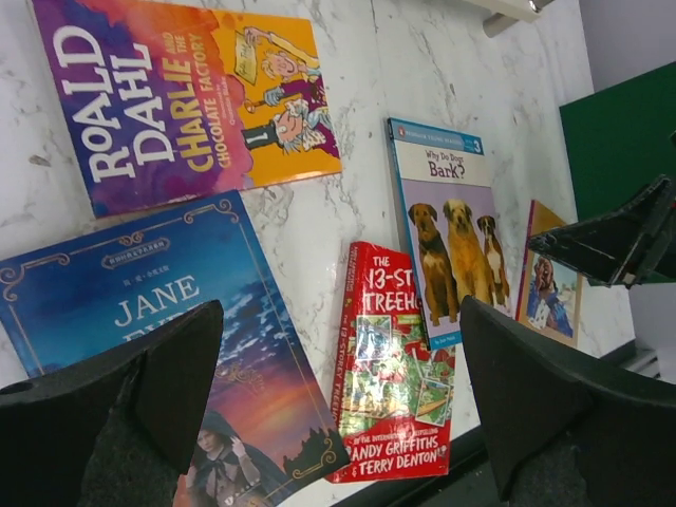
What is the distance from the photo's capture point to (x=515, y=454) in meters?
0.10

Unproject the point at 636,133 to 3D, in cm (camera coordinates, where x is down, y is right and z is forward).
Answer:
(-16.6, 40.1, 56.1)

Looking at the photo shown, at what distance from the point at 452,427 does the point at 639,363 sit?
0.50 m

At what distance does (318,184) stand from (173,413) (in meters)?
0.28

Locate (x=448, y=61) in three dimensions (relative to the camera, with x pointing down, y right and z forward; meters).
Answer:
(-0.230, 0.125, 0.491)

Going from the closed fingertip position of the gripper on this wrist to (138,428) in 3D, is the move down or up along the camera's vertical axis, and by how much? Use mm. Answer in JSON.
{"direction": "down", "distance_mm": 19}

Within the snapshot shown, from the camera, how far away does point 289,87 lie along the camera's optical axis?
1.092ft

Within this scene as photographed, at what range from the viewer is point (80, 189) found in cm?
25.8

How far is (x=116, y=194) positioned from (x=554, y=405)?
262mm

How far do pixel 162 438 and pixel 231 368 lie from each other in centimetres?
17.7

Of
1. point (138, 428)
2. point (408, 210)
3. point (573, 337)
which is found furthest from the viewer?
point (573, 337)

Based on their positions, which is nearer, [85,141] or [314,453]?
[85,141]

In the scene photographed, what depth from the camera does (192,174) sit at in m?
0.28

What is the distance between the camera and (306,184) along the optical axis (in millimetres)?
356

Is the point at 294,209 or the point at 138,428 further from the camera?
the point at 294,209

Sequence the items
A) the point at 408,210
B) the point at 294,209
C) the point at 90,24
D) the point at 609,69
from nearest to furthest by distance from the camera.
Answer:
the point at 90,24 < the point at 294,209 < the point at 408,210 < the point at 609,69

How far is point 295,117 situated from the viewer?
336 millimetres

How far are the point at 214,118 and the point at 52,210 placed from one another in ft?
0.39

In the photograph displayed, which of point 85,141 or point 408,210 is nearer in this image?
point 85,141

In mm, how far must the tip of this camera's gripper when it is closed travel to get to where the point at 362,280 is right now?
210

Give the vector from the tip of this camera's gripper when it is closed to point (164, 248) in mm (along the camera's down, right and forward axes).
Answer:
(-22, -110, 106)

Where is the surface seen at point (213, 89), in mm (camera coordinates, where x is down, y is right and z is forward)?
(-118, -93, 294)

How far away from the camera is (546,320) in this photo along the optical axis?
54.0 cm

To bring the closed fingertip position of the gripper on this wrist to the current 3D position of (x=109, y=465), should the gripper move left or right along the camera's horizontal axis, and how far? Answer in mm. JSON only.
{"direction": "left", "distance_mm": 43}

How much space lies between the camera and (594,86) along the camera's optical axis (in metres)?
0.77

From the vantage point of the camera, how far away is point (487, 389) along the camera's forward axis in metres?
0.12

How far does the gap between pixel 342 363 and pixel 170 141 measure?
214 mm
